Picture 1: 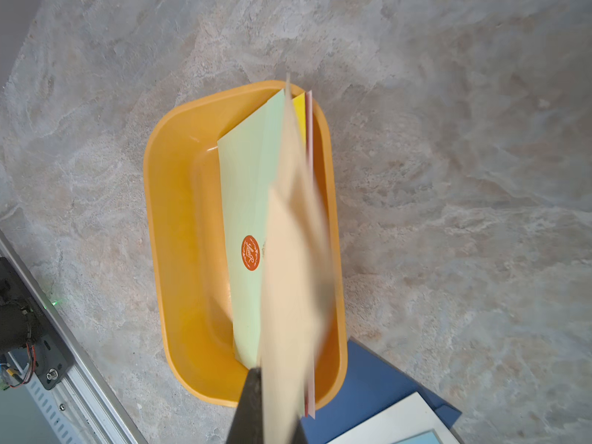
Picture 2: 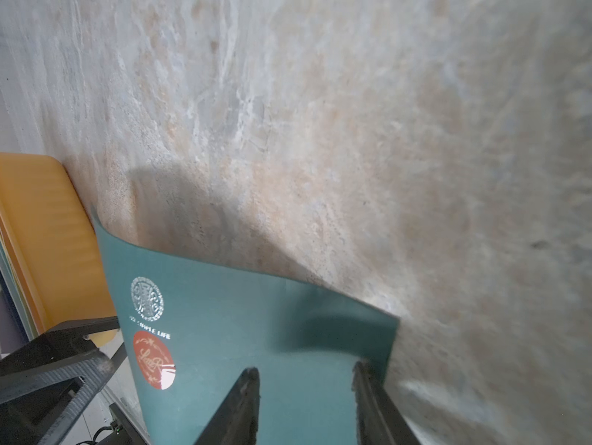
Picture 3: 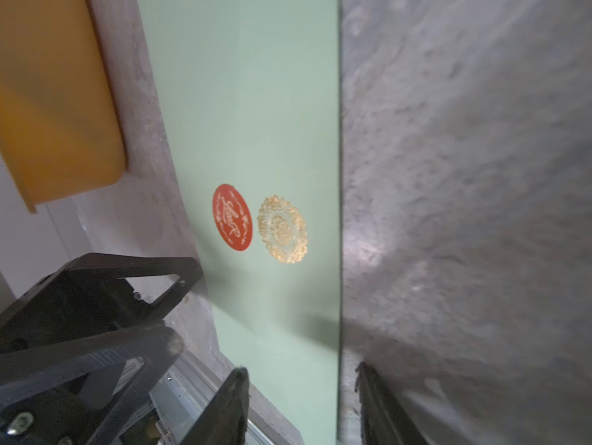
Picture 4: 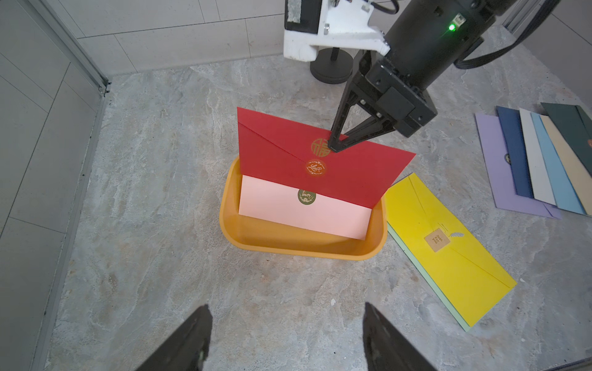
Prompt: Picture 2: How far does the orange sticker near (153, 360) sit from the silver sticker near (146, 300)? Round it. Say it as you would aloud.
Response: four centimetres

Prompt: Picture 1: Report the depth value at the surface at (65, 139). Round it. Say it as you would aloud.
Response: thirty-one centimetres

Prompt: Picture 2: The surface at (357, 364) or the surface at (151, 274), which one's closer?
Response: the surface at (357, 364)

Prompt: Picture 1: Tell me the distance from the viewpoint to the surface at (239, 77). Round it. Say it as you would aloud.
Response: twenty-seven centimetres

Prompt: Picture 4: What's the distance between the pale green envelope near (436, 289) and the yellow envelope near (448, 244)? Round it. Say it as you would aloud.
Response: seven centimetres

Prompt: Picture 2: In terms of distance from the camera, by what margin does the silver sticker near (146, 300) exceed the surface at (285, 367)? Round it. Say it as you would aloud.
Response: three centimetres

